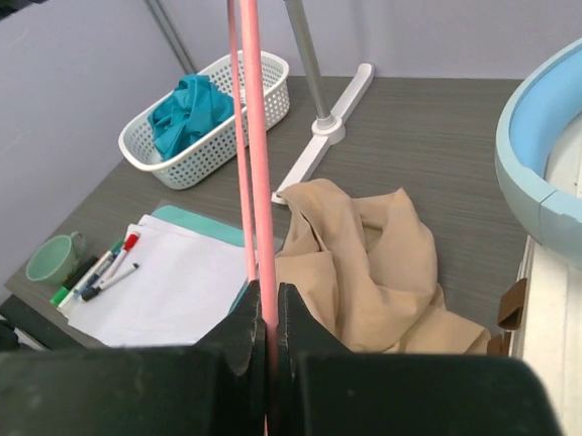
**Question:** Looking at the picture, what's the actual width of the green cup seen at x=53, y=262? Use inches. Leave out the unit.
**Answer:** 4.4

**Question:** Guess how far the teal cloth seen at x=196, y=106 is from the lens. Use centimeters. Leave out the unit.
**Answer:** 69.9

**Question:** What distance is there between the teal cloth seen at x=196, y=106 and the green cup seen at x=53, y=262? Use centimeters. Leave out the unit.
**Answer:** 38.2

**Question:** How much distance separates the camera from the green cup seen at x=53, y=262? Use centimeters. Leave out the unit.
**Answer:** 70.7

